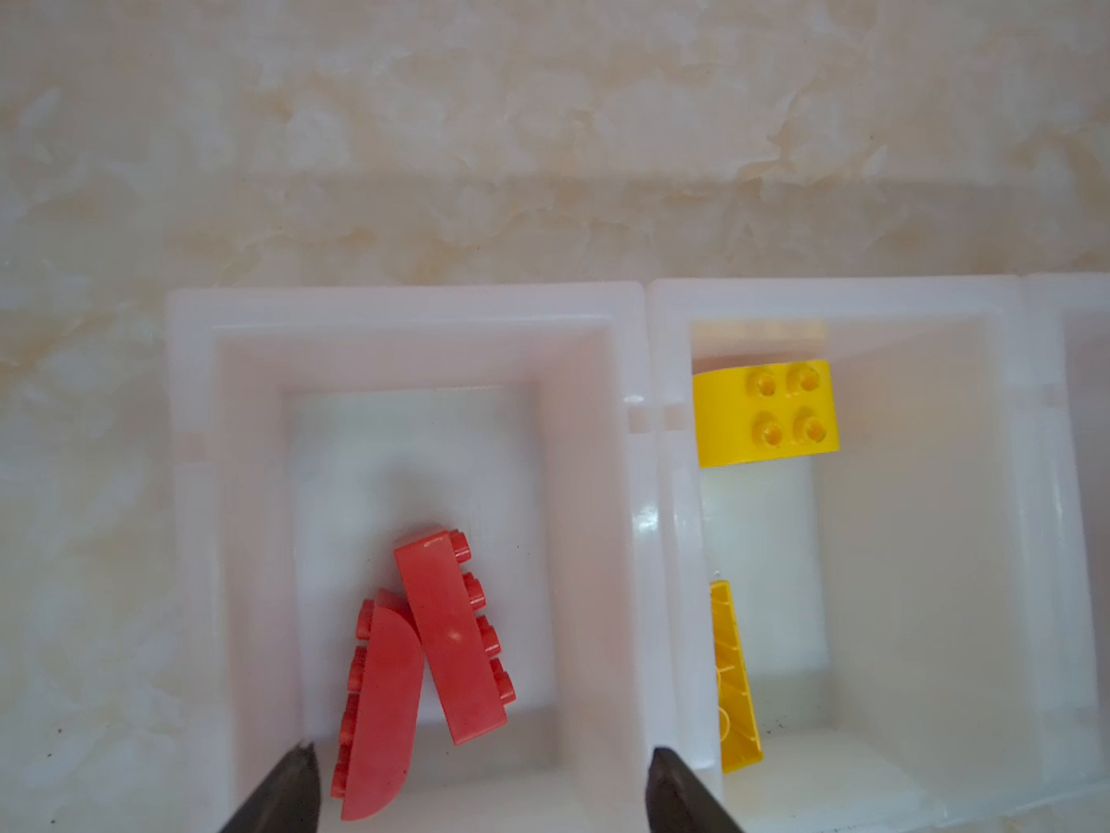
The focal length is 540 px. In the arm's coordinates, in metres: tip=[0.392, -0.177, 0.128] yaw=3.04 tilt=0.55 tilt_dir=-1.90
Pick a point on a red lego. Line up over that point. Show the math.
Red lego: pixel (458, 639)
Where the gripper would land: (443, 652)
Error right in the image ≈ 0.005 m
Error up in the image ≈ 0.003 m
Image right, in the arm's axes = (cos(yaw), sin(yaw)) = (cos(3.04), sin(3.04)) = (-0.995, 0.101)
Image up, in the arm's axes = (-sin(yaw), cos(yaw)) = (-0.101, -0.995)
Move = error right × image right + error up × image up = 0.005 × (-0.995, 0.101) + 0.003 × (-0.101, -0.995) = (-0.005, -0.002) m
Goal = tip + move = (0.392, -0.177) + (-0.005, -0.002) = (0.387, -0.179) m
Distance to move = √((-0.005)² + (-0.002)²) = 0.005 m
Already lined up (within 0.02 m)? 0.005 < 0.02, so yes
